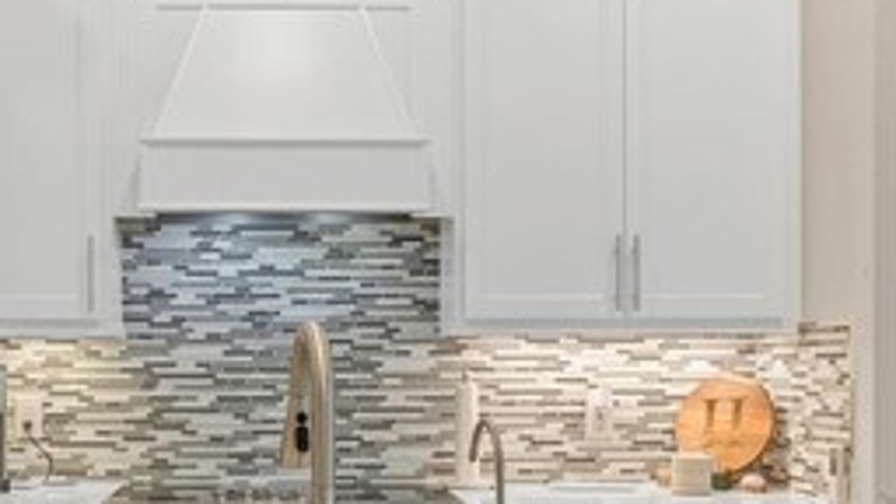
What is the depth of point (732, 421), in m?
4.152
